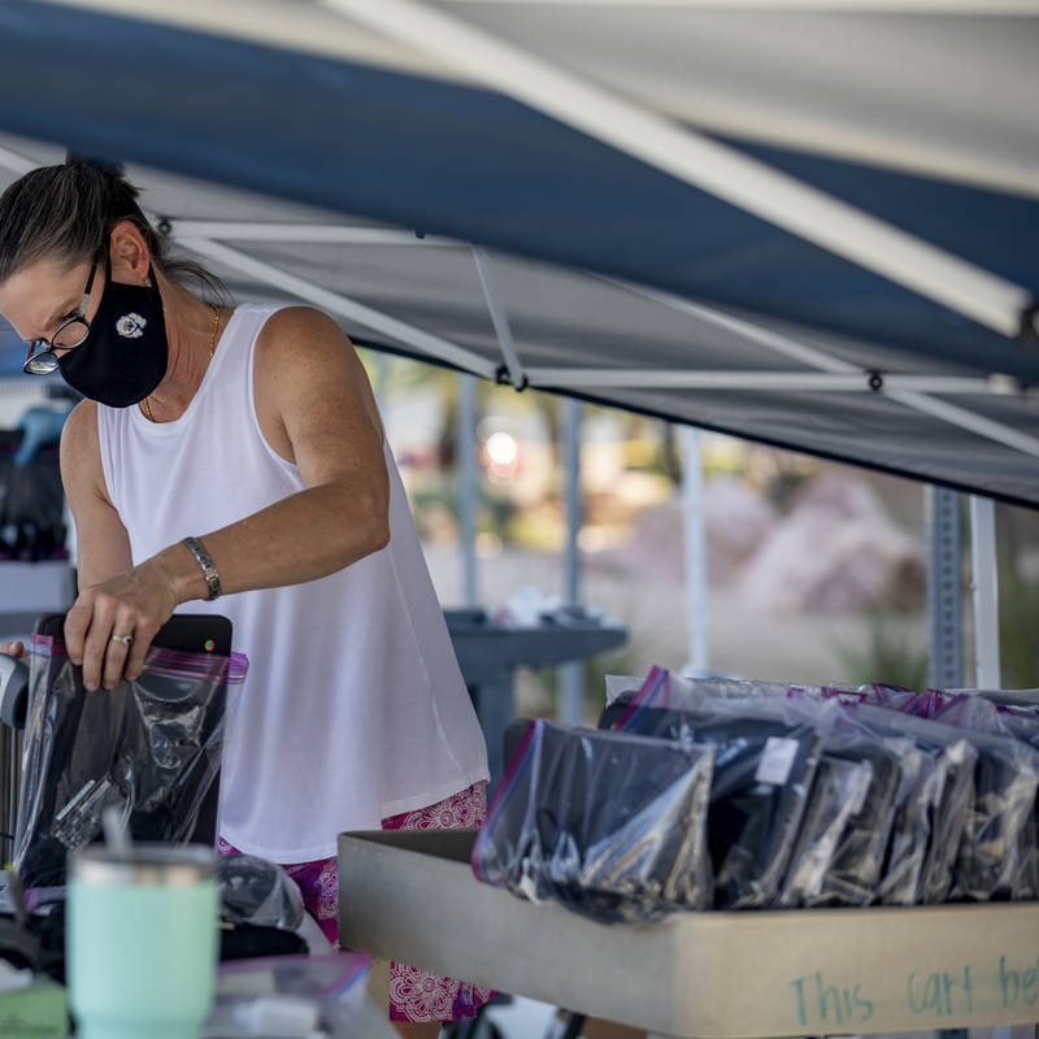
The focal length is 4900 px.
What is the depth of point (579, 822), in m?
4.778
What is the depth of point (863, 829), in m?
4.819
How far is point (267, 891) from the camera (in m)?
5.078
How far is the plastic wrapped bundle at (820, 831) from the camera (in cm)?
480.0
